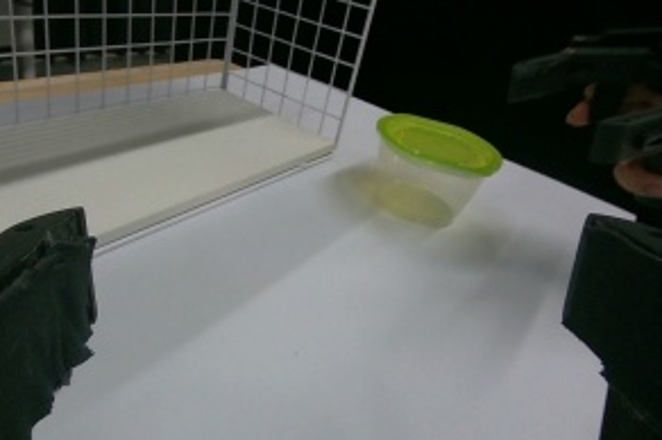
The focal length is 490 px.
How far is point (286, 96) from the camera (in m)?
0.567
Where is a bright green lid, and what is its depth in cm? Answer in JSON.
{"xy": [431, 141], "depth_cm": 42.9}
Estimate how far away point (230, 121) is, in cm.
47.1
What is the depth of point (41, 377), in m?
0.077
